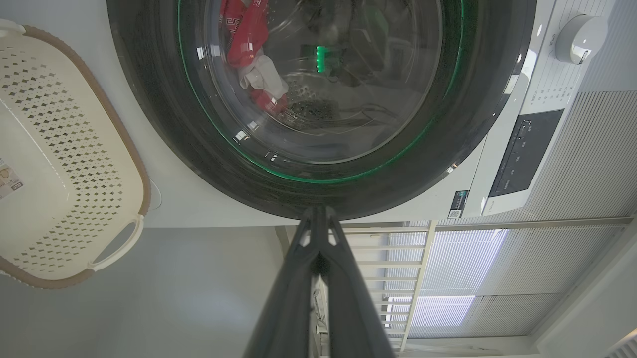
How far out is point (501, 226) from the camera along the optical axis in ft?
5.452

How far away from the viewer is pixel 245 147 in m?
0.372

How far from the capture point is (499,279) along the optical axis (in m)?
2.021

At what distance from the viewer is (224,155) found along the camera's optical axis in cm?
36.3

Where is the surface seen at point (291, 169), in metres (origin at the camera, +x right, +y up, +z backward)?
(-0.045, 0.036, -0.389)

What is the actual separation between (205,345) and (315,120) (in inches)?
33.04

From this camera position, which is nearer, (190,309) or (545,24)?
(545,24)

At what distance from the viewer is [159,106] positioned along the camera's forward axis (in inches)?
12.65

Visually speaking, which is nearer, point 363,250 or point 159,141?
point 159,141

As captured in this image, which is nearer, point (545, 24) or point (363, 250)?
point (545, 24)

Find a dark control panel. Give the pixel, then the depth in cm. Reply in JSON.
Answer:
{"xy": [522, 154], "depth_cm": 38.2}

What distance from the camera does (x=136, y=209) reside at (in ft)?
1.351

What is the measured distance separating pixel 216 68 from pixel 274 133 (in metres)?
0.127

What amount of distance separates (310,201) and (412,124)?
19.4cm

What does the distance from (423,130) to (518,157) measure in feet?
0.608

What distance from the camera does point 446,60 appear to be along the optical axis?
293mm

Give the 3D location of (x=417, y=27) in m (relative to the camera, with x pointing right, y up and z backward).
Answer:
(0.127, 0.214, -0.304)

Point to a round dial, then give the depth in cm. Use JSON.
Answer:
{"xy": [580, 32], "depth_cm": 26.6}

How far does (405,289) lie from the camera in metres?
1.942
